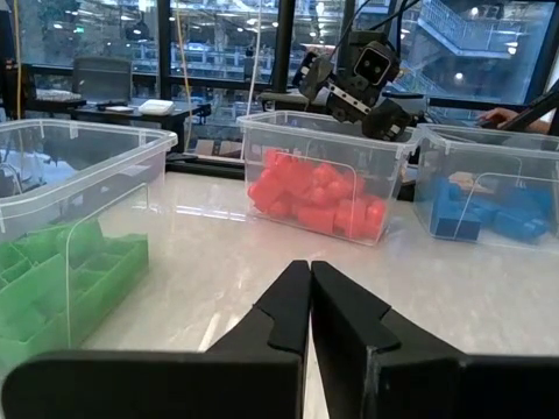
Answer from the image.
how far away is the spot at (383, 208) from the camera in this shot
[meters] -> 0.524 m.
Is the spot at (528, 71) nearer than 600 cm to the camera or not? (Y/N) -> Y.
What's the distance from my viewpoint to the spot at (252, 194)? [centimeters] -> 58.7 cm.
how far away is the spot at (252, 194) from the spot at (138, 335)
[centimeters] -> 30.6 cm.
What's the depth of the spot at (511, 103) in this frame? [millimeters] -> 3156 mm.
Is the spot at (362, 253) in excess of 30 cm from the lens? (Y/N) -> Y.
